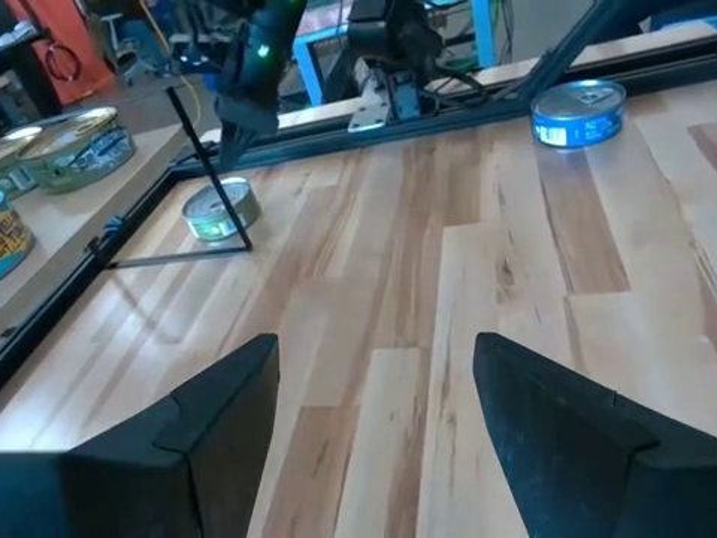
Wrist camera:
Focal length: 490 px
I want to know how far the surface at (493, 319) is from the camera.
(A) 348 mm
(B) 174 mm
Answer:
(A) 348 mm
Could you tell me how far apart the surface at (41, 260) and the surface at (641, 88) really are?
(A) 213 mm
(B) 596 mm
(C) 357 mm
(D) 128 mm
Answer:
(B) 596 mm
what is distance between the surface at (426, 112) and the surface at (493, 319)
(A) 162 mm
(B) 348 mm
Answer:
(B) 348 mm
